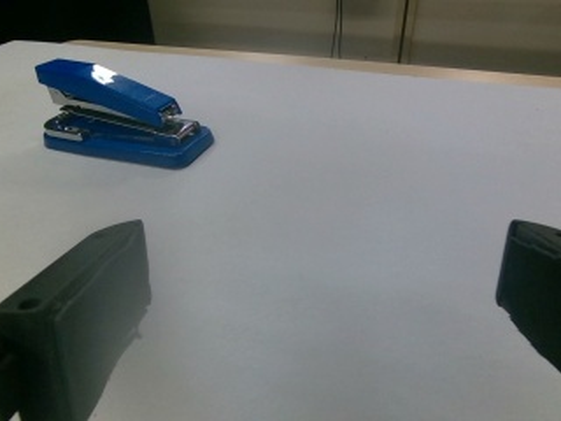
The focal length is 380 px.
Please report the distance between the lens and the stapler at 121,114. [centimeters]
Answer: 28 cm.
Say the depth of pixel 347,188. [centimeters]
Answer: 24 cm.
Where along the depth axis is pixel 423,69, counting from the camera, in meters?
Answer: 0.46 m.
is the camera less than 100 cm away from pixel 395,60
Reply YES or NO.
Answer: NO.
